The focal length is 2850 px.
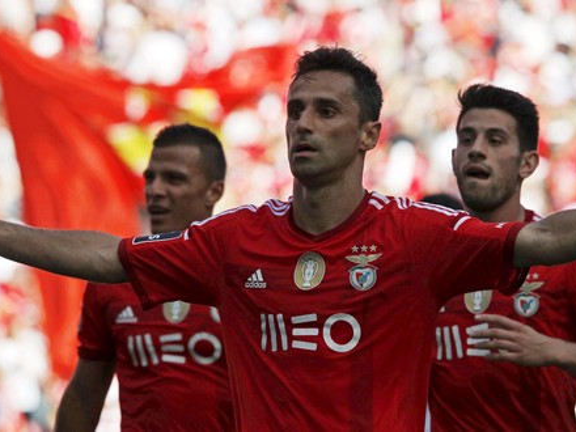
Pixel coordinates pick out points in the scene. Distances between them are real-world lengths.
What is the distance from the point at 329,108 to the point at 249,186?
43.0 feet

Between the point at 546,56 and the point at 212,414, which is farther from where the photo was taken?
the point at 546,56

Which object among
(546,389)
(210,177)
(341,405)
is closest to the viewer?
(341,405)

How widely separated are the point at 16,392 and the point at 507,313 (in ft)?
33.9

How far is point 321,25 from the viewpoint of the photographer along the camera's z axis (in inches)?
872

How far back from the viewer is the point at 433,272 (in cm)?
783

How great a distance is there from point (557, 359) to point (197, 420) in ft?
8.74

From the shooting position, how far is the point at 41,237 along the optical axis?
7901 mm

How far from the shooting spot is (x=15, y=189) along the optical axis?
20.5 meters

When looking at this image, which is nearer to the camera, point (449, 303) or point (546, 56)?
point (449, 303)

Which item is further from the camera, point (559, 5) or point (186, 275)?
point (559, 5)

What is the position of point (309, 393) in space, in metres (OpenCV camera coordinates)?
(0.06, 0.48, 7.80)

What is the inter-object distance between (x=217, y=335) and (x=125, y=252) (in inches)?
113

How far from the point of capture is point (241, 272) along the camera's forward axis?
26.7ft

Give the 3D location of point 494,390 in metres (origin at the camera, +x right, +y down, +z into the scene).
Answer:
(0.71, 0.60, 9.84)

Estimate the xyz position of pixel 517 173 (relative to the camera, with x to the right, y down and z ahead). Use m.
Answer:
(0.88, -0.16, 10.95)

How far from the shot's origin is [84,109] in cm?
2111

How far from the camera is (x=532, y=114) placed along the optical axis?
11319 millimetres

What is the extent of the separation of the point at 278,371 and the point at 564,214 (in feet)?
3.35

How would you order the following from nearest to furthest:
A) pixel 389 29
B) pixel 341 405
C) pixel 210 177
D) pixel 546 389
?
pixel 341 405 → pixel 546 389 → pixel 210 177 → pixel 389 29

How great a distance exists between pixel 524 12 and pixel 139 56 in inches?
126

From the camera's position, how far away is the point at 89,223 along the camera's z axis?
2037 cm

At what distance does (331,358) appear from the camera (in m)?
7.83
